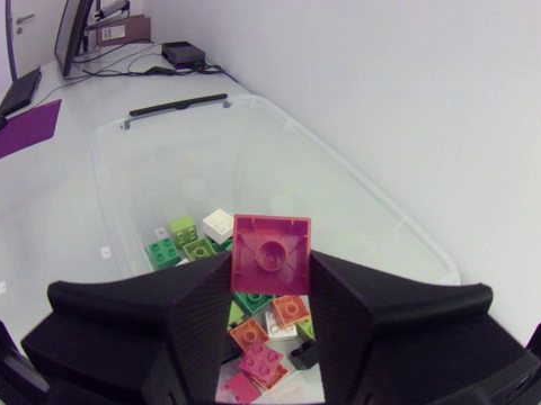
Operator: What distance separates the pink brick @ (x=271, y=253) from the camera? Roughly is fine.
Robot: 10 centimetres
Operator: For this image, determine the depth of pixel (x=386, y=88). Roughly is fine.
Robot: 40 centimetres
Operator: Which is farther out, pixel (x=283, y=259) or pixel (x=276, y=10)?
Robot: pixel (x=276, y=10)
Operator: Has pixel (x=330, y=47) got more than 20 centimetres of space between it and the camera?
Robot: yes
